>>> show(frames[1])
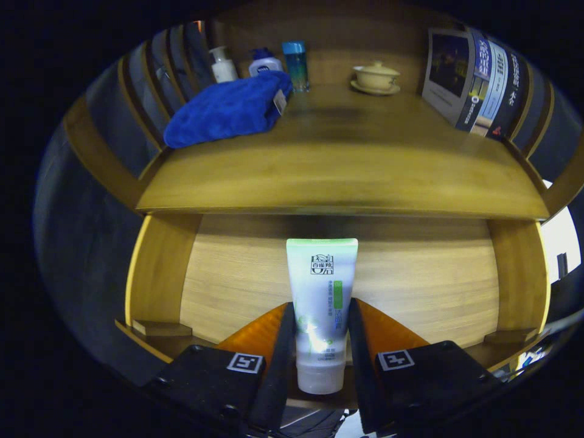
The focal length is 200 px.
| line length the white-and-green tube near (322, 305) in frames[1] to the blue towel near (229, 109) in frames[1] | 26.0 centimetres |
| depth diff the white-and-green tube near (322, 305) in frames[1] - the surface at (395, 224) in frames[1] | -14.5 centimetres |
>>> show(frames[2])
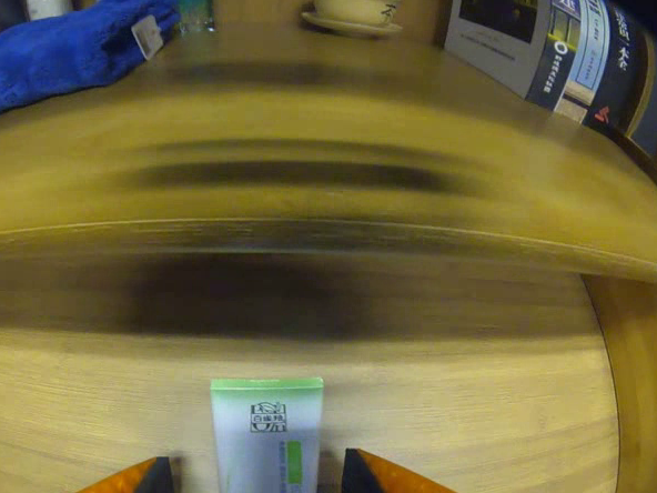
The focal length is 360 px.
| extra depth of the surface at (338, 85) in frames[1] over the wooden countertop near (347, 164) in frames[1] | 14.9 centimetres |
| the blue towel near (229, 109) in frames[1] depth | 20.8 centimetres |
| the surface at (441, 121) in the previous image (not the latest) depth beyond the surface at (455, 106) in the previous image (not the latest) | 4.1 centimetres |
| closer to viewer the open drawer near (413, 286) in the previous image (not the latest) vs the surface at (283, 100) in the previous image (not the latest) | the open drawer near (413, 286) in the previous image (not the latest) |
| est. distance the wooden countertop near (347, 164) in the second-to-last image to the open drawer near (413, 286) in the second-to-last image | 19.0 centimetres |
